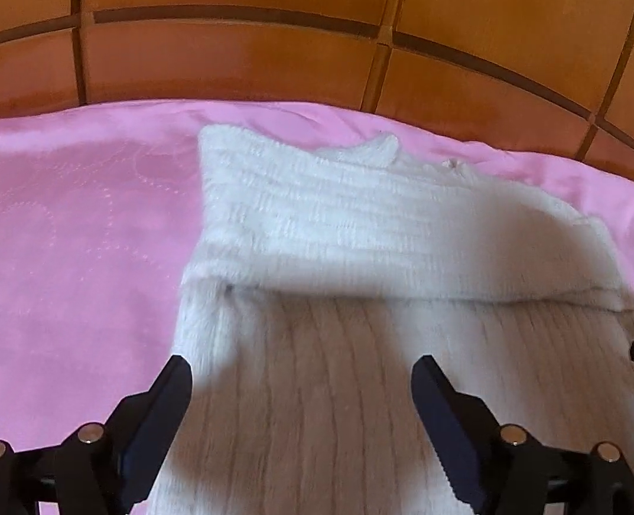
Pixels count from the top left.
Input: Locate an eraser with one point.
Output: Not found.
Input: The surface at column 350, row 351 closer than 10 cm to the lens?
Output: No.
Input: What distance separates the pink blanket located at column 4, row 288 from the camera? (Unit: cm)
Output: 19.4
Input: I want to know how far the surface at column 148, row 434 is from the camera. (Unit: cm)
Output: 7.6
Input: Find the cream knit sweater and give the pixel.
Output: column 358, row 347
